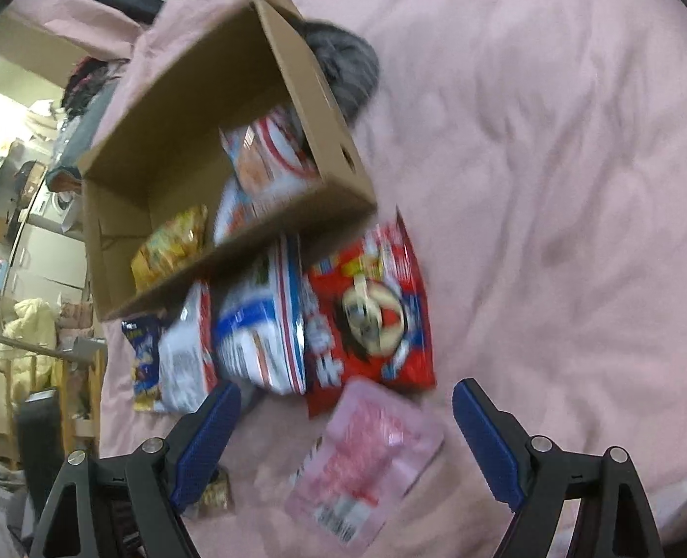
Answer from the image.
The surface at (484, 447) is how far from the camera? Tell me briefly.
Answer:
Roughly 0.075 m from the viewpoint.
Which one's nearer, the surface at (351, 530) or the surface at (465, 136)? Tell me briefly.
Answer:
The surface at (351, 530), it seems.
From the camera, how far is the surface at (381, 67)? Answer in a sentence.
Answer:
That's 0.254 m.
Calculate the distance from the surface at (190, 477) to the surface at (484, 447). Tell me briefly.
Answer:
Roughly 0.087 m in a straight line.
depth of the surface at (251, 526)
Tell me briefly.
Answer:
Estimated at 0.173 m.
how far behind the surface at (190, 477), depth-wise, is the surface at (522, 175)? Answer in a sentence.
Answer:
I'd say 0.103 m.
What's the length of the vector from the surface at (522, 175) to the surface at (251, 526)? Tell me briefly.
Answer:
Straight line: 0.327 m.
